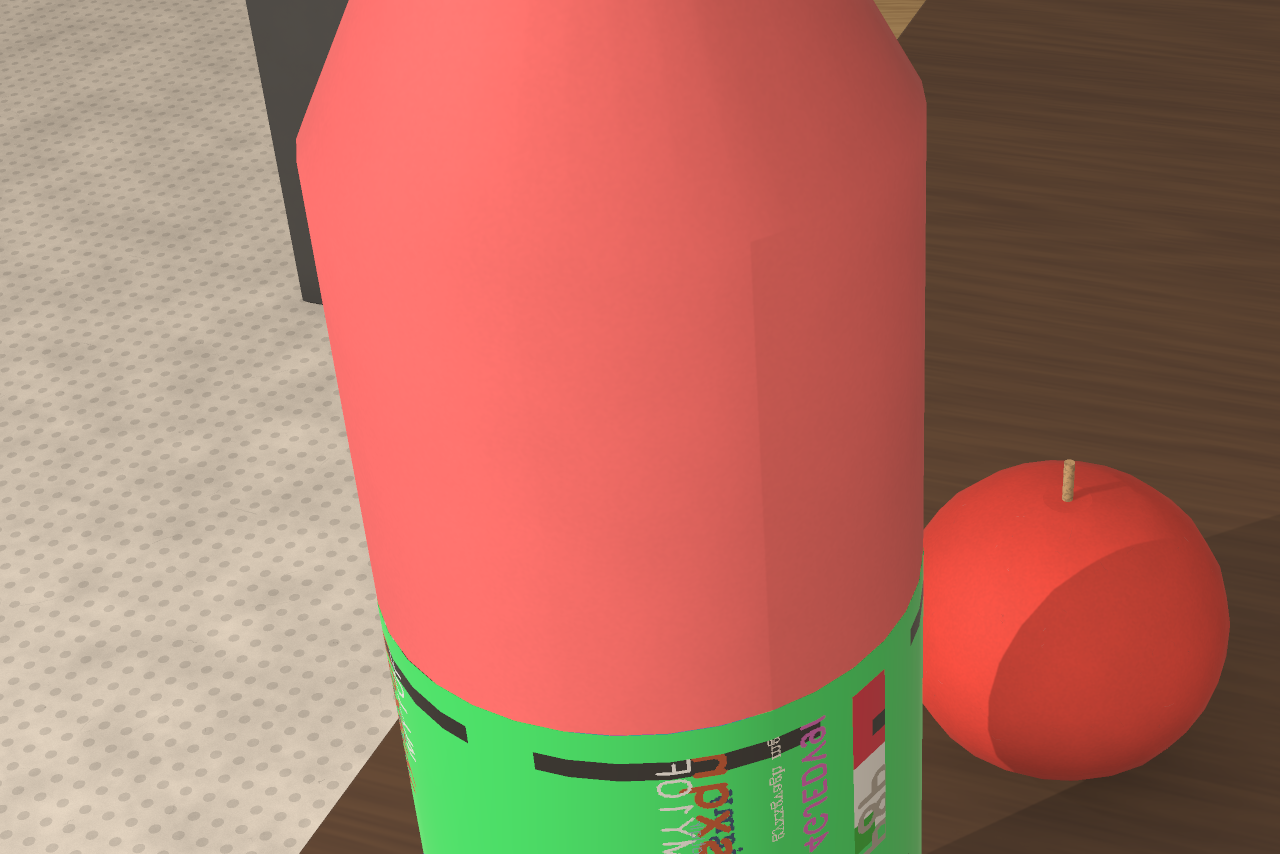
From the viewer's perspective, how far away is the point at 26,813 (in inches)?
56.96

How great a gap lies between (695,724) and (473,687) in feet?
0.109

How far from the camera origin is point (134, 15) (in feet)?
8.775

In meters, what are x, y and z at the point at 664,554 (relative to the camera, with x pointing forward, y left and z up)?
(0.275, -0.003, -0.017)

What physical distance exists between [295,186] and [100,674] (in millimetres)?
565

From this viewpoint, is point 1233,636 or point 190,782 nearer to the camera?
point 1233,636

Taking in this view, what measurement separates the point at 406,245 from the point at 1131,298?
1.517 ft

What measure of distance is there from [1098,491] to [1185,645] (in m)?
0.040

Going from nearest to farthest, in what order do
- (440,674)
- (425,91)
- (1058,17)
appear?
(425,91), (440,674), (1058,17)

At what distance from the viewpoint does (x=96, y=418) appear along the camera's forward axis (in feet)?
6.136

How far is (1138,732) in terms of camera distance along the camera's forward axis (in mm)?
461

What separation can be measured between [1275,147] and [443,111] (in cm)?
57.2

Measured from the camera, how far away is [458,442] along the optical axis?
27.1cm

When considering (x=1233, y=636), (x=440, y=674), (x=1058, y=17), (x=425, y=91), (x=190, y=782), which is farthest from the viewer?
(x=190, y=782)

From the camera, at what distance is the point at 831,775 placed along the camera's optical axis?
30.9 centimetres

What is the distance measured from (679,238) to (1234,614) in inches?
13.28

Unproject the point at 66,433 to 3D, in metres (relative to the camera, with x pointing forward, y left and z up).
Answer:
(1.853, 0.521, -0.006)

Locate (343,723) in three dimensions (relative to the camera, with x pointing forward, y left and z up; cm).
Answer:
(150.2, 21.8, -21.8)

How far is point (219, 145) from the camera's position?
7.645 ft

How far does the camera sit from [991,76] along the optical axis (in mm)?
825

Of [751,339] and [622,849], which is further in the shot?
[622,849]

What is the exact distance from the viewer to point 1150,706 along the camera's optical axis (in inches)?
18.01

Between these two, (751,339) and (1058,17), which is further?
(1058,17)
